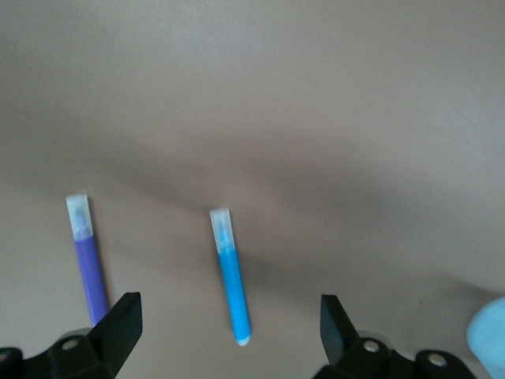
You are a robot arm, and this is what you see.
Someone who gets it right says the dark purple pen at (x=89, y=264) is on which side of the gripper in the camera view, right or left?
left
If the image is rotated 180 degrees, which side of the blue marker at (x=230, y=275) does the dark purple pen at (x=89, y=264) end up on: right or left?
right
